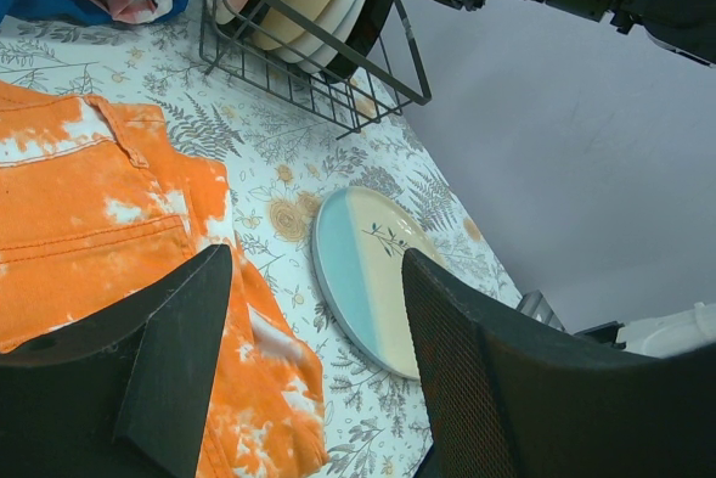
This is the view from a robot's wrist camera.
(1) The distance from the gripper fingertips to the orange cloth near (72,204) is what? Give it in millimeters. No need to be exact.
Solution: roughly 179 mm
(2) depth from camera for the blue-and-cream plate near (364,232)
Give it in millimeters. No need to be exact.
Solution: roughly 497 mm
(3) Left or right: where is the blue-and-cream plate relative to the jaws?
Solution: right
